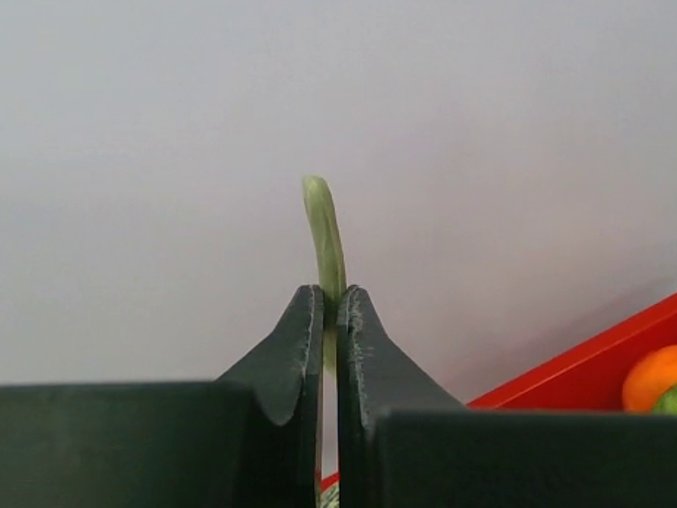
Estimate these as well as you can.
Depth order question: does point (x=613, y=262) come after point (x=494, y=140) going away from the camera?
yes
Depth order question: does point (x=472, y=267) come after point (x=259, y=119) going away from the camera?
yes
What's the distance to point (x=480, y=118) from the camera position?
300 millimeters
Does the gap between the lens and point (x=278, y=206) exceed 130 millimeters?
yes
